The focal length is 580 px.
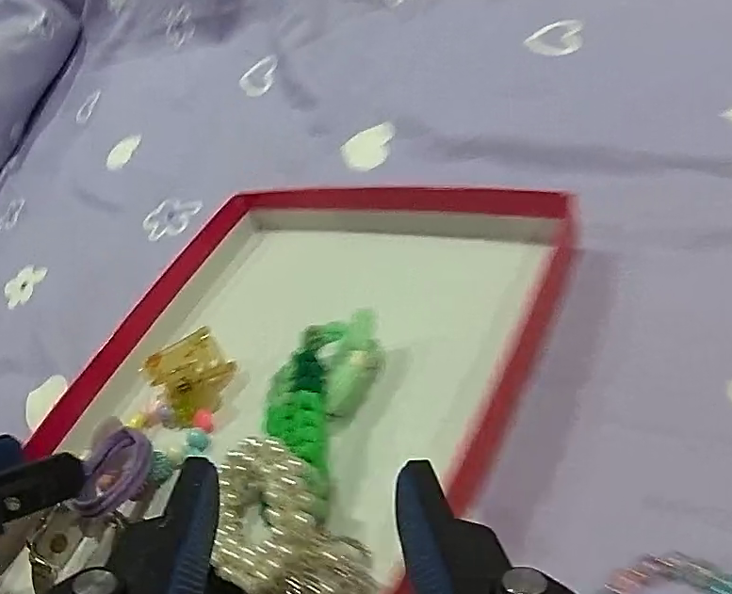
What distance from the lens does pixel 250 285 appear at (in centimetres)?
32.2

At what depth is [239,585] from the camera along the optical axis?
0.175 meters

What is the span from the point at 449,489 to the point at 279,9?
42.1cm

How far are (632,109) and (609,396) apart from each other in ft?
0.552

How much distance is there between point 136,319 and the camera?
0.303 meters

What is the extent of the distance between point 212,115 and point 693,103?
1.179 feet

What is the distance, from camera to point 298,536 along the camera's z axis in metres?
0.177

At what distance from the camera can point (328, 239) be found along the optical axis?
324mm

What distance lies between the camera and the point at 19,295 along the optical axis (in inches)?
15.63

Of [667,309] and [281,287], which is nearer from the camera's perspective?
[667,309]

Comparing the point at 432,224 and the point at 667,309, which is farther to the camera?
the point at 432,224

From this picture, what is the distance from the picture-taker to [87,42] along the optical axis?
2.026 feet

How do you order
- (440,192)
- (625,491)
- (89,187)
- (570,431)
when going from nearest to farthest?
(625,491) → (570,431) → (440,192) → (89,187)

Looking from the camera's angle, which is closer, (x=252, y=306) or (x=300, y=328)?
(x=300, y=328)

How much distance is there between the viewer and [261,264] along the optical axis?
1.087 ft

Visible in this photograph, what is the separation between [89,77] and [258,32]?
0.878 ft

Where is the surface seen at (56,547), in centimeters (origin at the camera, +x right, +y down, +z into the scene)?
(-13.9, 11.4, 21.8)

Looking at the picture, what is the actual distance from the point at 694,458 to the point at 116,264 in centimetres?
35.8

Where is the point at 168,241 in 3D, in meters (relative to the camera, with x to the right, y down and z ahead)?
(-0.131, -0.038, 0.370)

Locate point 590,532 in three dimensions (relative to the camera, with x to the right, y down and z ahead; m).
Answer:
(0.074, 0.074, 0.165)

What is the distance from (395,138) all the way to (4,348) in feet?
1.019

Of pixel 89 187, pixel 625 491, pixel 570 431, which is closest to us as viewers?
pixel 625 491

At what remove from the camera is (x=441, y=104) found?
352 millimetres
